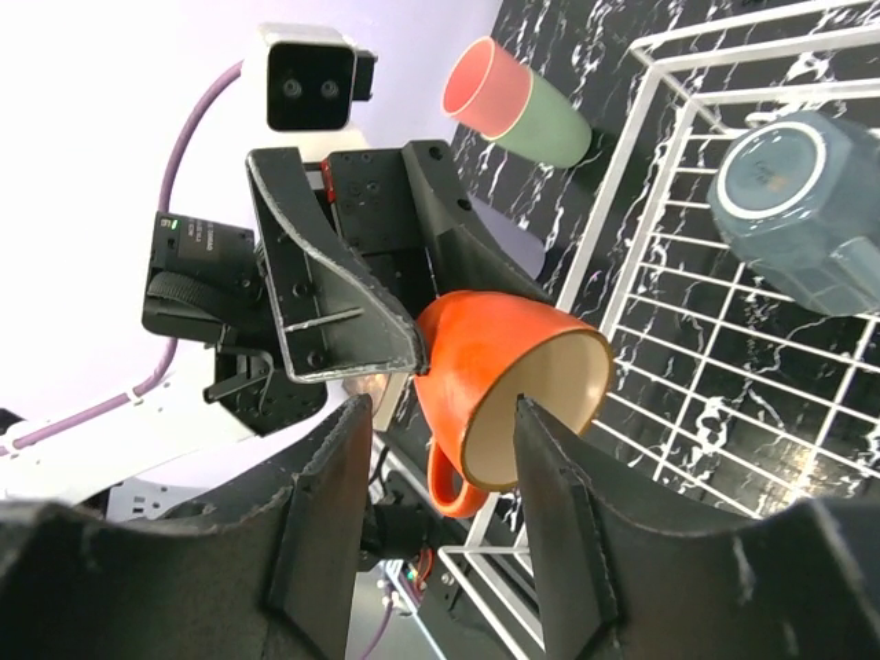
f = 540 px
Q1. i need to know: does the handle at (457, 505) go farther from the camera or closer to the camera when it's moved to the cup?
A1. farther

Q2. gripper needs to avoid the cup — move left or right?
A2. left

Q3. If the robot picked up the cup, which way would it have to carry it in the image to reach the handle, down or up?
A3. down

